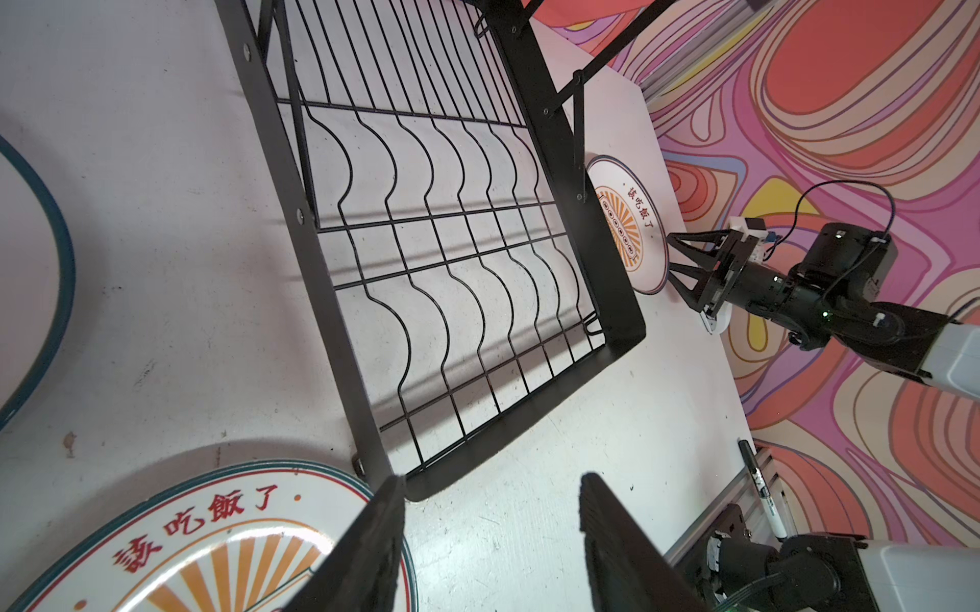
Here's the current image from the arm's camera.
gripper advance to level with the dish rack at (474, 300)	0.204m
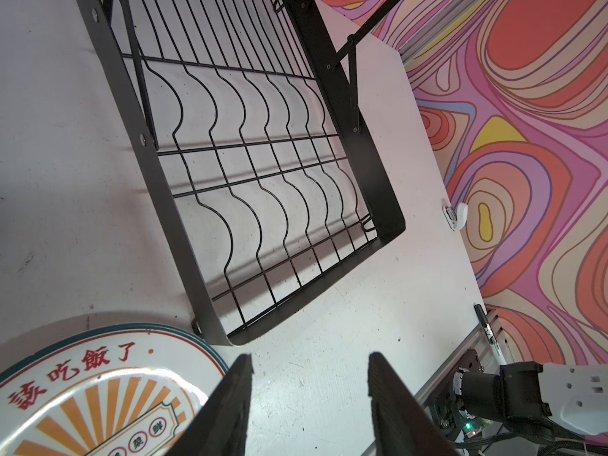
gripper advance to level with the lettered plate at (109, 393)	0.048m
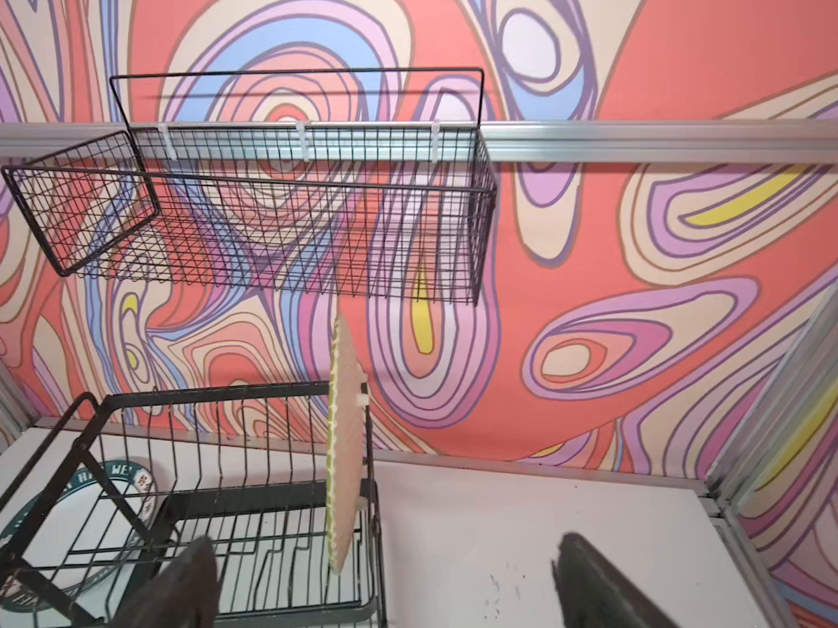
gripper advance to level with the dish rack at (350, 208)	0.428m
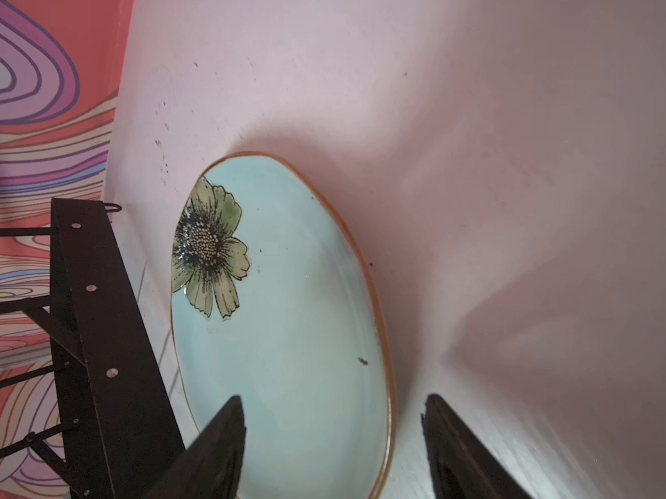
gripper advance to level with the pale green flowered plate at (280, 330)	0.069m
